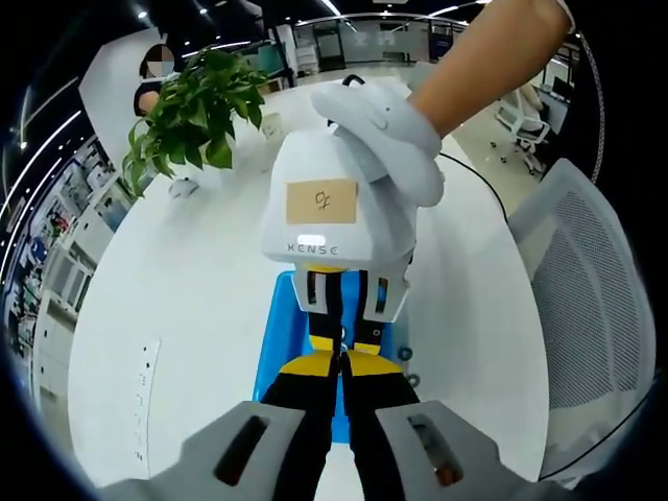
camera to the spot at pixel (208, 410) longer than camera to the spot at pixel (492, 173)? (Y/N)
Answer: N
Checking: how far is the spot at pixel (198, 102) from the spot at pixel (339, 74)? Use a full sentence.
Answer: The spot at pixel (198, 102) and the spot at pixel (339, 74) sit about 529.9cm from each other.
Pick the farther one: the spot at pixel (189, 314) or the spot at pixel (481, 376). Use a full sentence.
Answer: As for the spot at pixel (189, 314) and the spot at pixel (481, 376), the farther away is the spot at pixel (189, 314).
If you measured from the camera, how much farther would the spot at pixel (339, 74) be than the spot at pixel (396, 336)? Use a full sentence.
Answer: The extra depth of the spot at pixel (339, 74) over the spot at pixel (396, 336) is 368.4cm.
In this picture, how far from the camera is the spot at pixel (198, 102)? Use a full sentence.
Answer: The depth of the spot at pixel (198, 102) is 26.2cm.
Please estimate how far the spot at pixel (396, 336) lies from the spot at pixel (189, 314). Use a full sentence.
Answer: The straight-line distance between the spot at pixel (396, 336) and the spot at pixel (189, 314) is 30.3cm.
